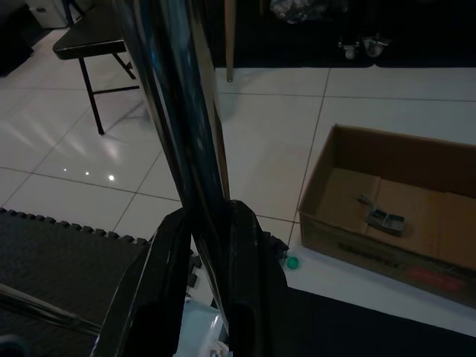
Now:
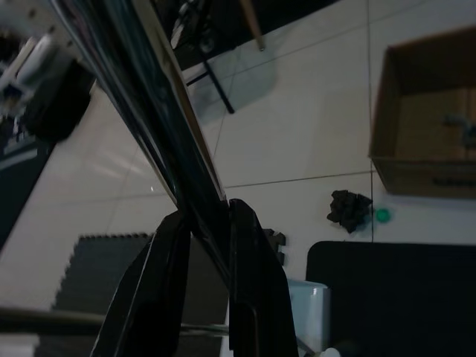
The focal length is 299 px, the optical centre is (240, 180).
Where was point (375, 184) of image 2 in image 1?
[293, 233]
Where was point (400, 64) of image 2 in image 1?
[340, 141]
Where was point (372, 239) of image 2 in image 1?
hidden
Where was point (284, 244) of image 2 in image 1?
[199, 267]
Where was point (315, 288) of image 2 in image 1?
[217, 317]
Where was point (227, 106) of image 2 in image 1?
hidden
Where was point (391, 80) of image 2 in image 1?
[330, 152]
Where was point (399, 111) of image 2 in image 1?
[328, 178]
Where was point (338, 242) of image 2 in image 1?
hidden
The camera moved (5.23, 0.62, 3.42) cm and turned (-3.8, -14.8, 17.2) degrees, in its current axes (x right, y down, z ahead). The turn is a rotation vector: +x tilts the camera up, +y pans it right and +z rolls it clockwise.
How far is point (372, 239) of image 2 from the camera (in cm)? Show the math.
Match in image 1: hidden, so can't triangulate
Depth ≈ 72.3 cm
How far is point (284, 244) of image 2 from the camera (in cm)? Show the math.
Match in image 1: (199, 267)
Lens distortion: small
With the camera's turn undone = (199, 267) rotated by (3.8, 14.8, -17.2) degrees = (300, 243)
Parallax in x = 300 - 284 = 16 px
Pixels from centre = 300 - 240 = 60 px
Depth = (focal length × move right - pixels from centre × move ahead) / parallax = (299 × 5.23 - 60 × 3.42) / 16 = (1563.77 - 205.2) / 16 = 1358.57 / 16 = 84.9 cm
